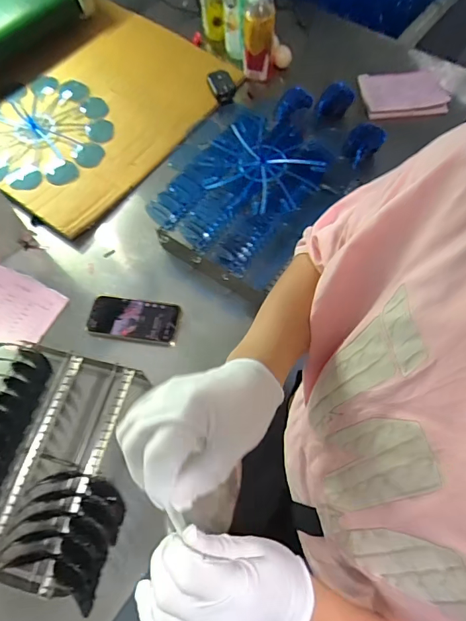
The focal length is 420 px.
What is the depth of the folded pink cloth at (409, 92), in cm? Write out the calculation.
Edge pixels: (361, 97), (448, 92)
Real span ≈ 19.8 cm
Span in the image = √((448 − 361)² + (97 − 92)²) = 87 px
Distance from the camera = focal length × real span ÷ span in the image = 420 × 19.8 ÷ 87 = 95.6 cm
